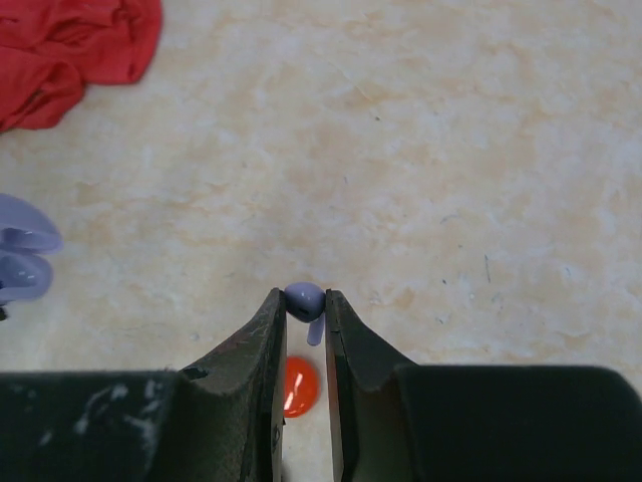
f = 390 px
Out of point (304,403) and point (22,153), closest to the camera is point (304,403).
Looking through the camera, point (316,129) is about sixteen inches away.
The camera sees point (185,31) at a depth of eighteen inches.
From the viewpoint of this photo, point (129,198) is sixteen inches away.
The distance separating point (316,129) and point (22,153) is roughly thirteen inches.
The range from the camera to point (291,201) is fifteen inches.
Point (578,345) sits thirteen inches from the camera.
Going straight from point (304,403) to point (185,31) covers seventeen inches.
